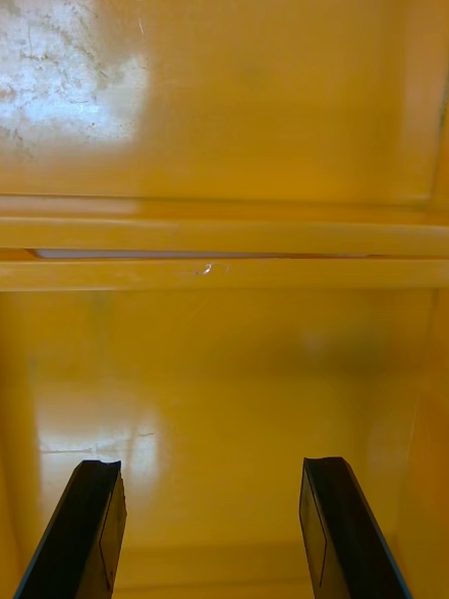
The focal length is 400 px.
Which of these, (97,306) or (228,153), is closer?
(228,153)

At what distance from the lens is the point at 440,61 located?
22.5cm

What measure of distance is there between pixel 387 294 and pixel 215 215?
129 millimetres

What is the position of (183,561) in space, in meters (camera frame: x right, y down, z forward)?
(-0.033, 0.209, 0.323)

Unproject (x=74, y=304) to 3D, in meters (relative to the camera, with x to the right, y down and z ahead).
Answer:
(-0.096, 0.003, 0.254)

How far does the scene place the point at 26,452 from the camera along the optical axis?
0.284 metres

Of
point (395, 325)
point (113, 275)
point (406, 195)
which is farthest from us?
point (395, 325)

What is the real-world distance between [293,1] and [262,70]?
3.8cm

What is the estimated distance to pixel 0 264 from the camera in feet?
0.586

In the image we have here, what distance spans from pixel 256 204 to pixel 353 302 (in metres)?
0.093

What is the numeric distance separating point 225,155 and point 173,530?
0.914ft

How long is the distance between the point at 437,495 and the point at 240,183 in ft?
0.811

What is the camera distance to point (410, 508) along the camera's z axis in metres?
0.310

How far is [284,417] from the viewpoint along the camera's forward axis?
0.951 ft

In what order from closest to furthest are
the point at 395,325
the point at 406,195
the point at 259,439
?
the point at 406,195 < the point at 395,325 < the point at 259,439

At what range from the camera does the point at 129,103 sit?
0.722 feet

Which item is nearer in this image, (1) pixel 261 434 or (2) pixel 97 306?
(2) pixel 97 306

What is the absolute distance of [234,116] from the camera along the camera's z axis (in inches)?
8.91

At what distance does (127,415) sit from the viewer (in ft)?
0.919

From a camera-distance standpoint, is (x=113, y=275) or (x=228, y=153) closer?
(x=113, y=275)

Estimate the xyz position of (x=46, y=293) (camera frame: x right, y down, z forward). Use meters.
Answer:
(-0.113, -0.004, 0.250)

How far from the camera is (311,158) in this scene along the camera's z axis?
0.776 ft

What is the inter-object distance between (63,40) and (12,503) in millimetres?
310
